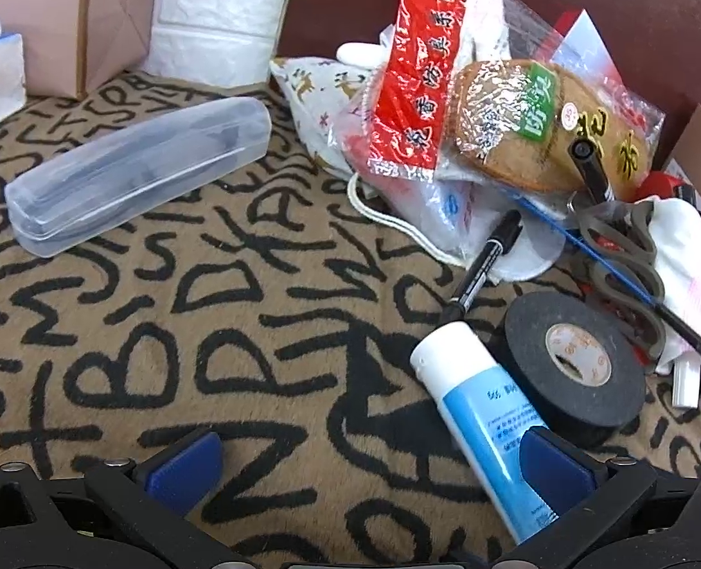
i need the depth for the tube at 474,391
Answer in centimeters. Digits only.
16.4
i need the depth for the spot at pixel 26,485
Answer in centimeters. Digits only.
7.4
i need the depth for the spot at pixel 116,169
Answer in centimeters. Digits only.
20.9
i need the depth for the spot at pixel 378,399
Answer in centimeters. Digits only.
17.8
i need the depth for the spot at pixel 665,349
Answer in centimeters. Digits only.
21.6
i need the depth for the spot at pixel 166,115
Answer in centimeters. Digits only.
23.7
